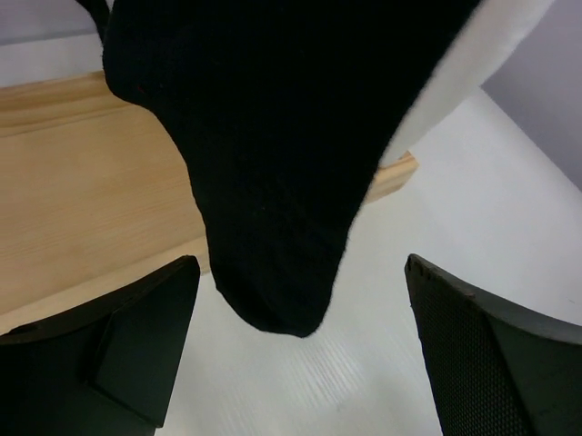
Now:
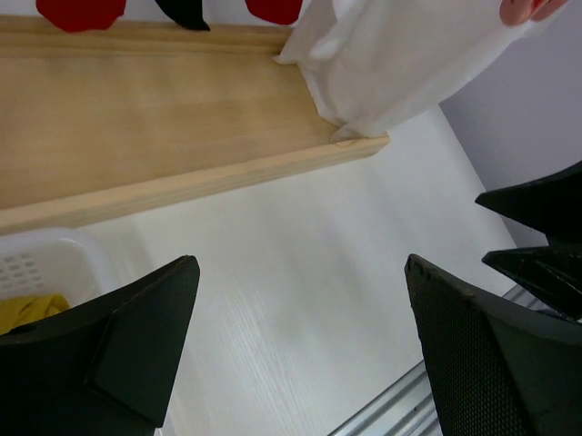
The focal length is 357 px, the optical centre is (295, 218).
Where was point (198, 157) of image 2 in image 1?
[126, 247]
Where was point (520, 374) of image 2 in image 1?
on the gripper
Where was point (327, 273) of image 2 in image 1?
[342, 395]
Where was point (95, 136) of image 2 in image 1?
out of view
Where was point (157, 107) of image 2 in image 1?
[70, 188]
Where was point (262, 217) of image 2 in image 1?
[226, 320]
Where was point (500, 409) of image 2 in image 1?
on the gripper
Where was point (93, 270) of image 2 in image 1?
out of view
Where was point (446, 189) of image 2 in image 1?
[526, 214]
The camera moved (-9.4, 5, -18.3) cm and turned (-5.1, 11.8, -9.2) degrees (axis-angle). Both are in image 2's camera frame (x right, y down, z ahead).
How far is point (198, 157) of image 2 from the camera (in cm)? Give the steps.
Same point in image 1: (126, 247)
Lens distortion: small
With the camera's turn undone = (126, 247) rotated by (5.1, -11.8, 9.2) degrees = (25, 179)
Shift in x = 25 - 198 = -173 px
Pixels from centre = 25 - 295 = -270 px
Depth = (focal length · move right - pixels from centre · move ahead) / shift = (357 · (-9.4) - (-270) · (-18.3)) / (-173) = (-3355.8 - 4941) / (-173) = -8296.8 / (-173) = 48.0 cm
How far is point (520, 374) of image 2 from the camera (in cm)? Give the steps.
Same point in image 1: it moves with the camera, so can't triangulate
Depth ≈ 7.0 cm
